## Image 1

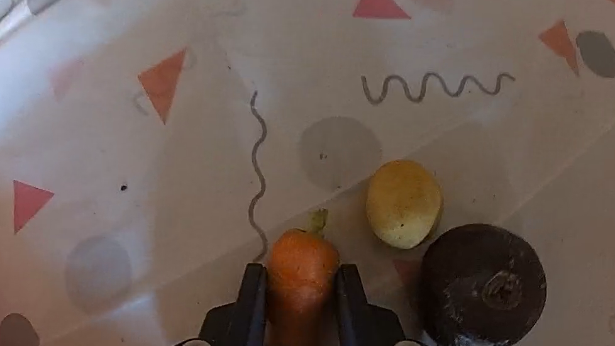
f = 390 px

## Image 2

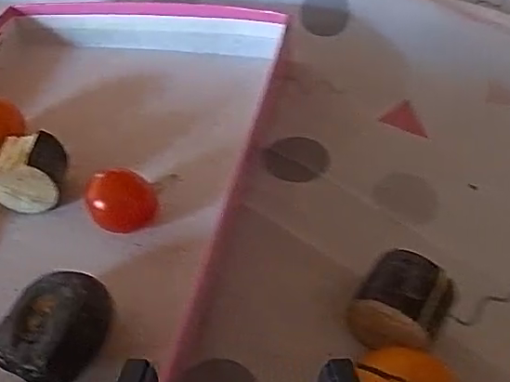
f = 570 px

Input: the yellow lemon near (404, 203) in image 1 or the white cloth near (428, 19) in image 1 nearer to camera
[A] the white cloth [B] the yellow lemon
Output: [B] the yellow lemon
